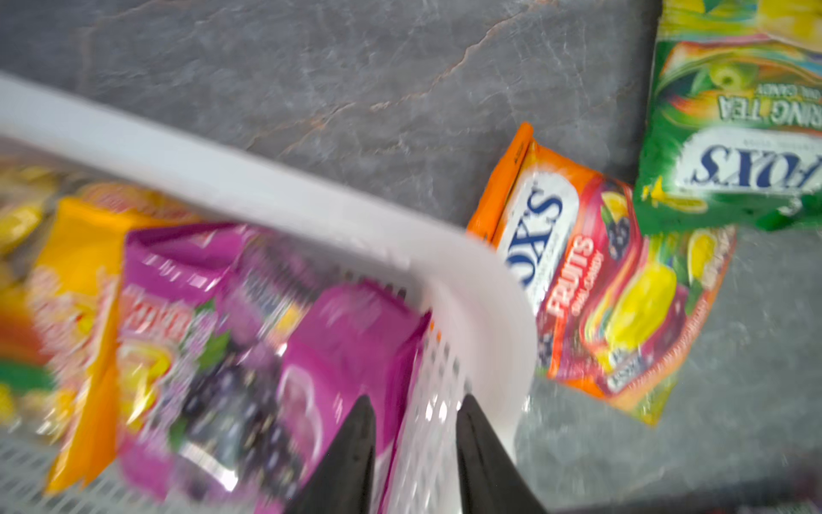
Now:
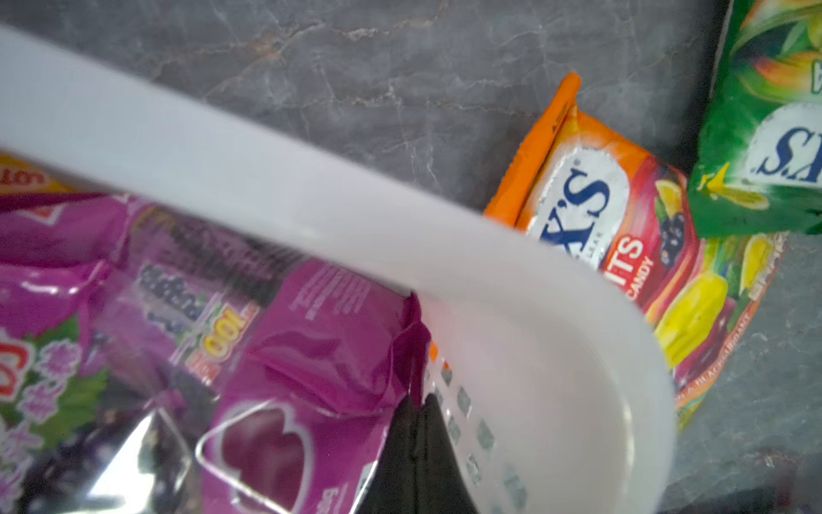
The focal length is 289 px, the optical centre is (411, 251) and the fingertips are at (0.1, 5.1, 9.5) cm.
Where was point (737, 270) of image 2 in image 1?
[682, 261]
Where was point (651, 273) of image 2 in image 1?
[603, 264]
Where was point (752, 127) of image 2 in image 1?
[676, 148]
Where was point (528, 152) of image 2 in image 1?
[497, 178]
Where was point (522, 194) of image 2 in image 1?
[498, 209]
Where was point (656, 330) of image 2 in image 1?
[614, 312]
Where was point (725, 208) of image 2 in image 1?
[665, 211]
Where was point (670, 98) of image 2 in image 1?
[618, 129]
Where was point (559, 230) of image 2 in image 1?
[525, 234]
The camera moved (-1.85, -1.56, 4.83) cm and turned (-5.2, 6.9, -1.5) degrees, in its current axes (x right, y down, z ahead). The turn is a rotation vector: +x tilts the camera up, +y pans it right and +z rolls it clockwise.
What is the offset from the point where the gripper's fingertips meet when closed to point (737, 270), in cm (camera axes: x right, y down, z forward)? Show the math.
Match in image 1: (682, 261)
Lens distortion: small
Corrected for the turn = (682, 261) rotated by (5.2, -6.9, 1.5) degrees = (623, 241)
Shift in x = 623 − 737 = -114 px
Pixels from centre = 623 − 411 = 212 px
Depth = (focal length × move right − pixels from centre × move ahead) ÷ shift = (289 × (-1.85) − 212 × 4.83) ÷ (-114) = (-534.65 − 1023.96) ÷ (-114) = -1558.61 ÷ (-114) = 13.7 cm
Right of the camera = (x − centre x) × depth ÷ focal length = (737 − 411) × 13.7 ÷ 289 = 15.5 cm
Down from the camera = (y − centre y) × depth ÷ focal length = (270 − 251) × 13.7 ÷ 289 = 0.9 cm
From the fingertips = (right, down, depth) − fingertips = (15.5, 0.9, 13.7) − (0.1, 5.1, 9.5) = (15.4, -4.2, 4.2) cm
Would closing now pinch that exact spot? no
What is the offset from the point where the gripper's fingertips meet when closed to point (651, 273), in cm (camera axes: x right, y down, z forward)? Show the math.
Match in image 1: (603, 264)
Lens distortion: small
Corrected for the turn = (603, 264) rotated by (5.2, -6.9, 1.5) degrees = (556, 242)
Shift in x = 556 − 651 = -95 px
Pixels from centre = 556 − 411 = 145 px
Depth = (focal length × move right − pixels from centre × move ahead) ÷ shift = (289 × (-1.85) − 145 × 4.83) ÷ (-95) = (-534.65 − 700.35) ÷ (-95) = -1235 ÷ (-95) = 13.0 cm
Right of the camera = (x − centre x) × depth ÷ focal length = (651 − 411) × 13.0 ÷ 289 = 10.8 cm
Down from the camera = (y − centre y) × depth ÷ focal length = (273 − 251) × 13.0 ÷ 289 = 1.0 cm
From the fingertips = (right, down, depth) − fingertips = (10.8, 1.0, 13.0) − (0.1, 5.1, 9.5) = (10.7, -4.1, 3.5) cm
Would closing now pinch that exact spot? no
